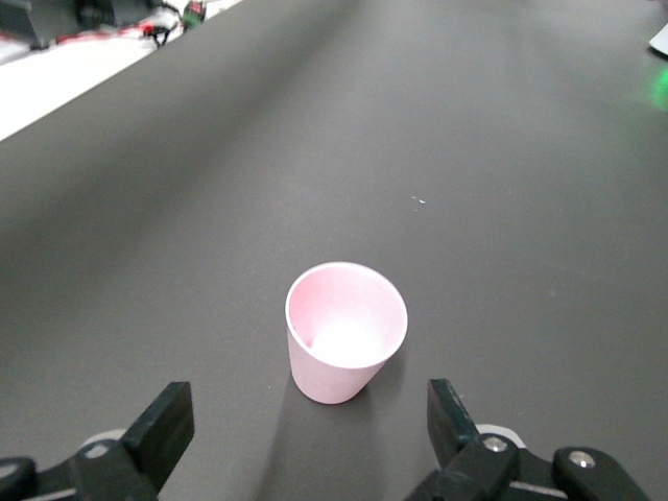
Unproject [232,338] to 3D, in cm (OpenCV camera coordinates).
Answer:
(-8.1, 6.4, 31.0)

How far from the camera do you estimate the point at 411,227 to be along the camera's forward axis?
1.410 ft

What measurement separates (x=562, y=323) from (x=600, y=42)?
968 mm

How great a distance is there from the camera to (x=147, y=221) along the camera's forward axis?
0.373 m

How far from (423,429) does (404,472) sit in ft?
0.110

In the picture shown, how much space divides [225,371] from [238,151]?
26.8 centimetres

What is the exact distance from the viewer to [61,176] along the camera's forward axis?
39.2 centimetres

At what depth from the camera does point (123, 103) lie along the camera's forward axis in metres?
0.491

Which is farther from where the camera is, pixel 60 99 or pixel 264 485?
pixel 60 99

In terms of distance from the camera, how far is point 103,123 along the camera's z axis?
1.507ft

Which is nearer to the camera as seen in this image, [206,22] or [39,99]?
[39,99]

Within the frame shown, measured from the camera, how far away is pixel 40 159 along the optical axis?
404 mm

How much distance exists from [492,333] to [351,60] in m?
0.528

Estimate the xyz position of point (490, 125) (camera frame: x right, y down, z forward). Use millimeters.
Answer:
(231, -196, 610)

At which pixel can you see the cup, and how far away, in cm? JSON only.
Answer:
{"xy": [344, 330], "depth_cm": 31.6}

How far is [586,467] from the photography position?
0.305 ft

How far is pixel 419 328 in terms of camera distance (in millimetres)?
346

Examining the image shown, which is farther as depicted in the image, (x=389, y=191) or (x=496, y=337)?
(x=389, y=191)
